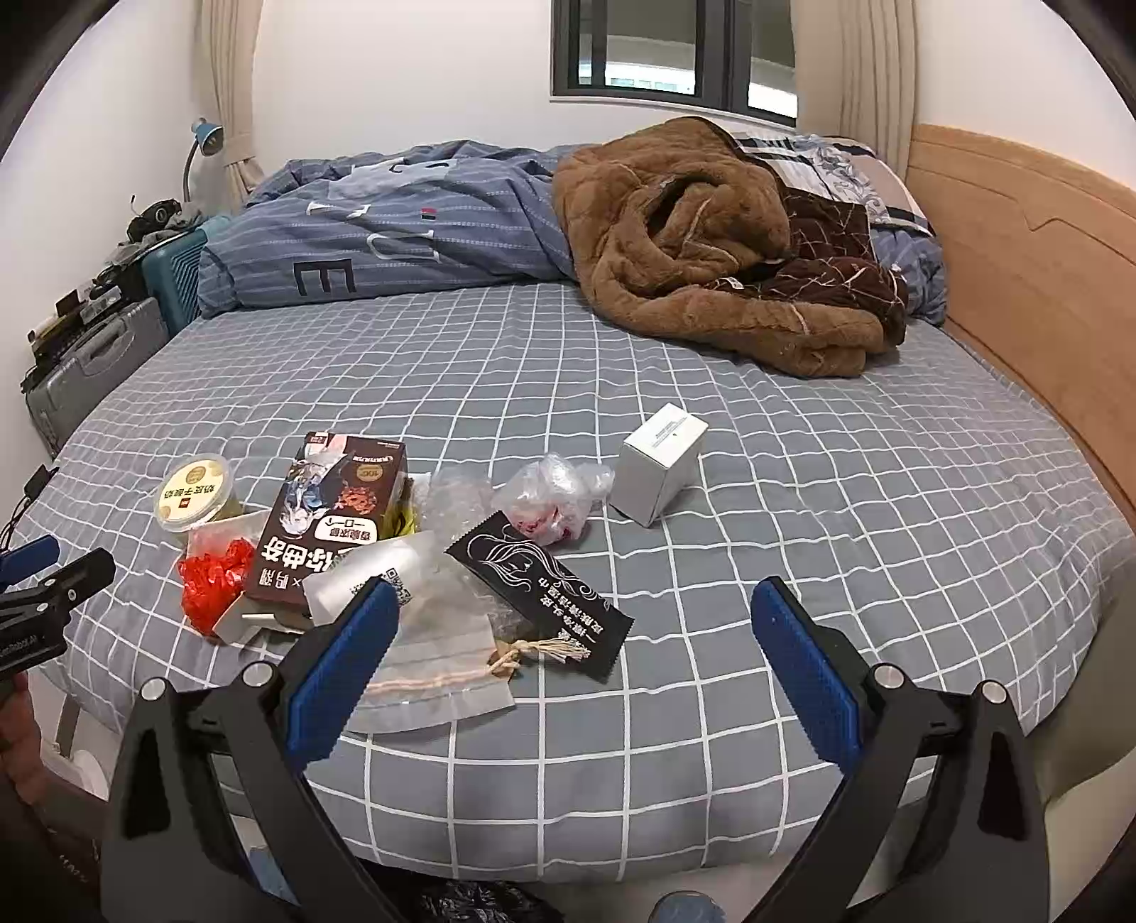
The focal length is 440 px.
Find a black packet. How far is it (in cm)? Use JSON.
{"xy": [515, 565], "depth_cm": 26.0}
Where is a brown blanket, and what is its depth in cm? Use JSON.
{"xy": [688, 241], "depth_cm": 63.7}
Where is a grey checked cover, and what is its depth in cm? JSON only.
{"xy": [924, 508], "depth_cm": 34.3}
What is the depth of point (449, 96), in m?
0.872
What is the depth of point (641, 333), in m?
0.651
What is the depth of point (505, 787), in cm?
18.6
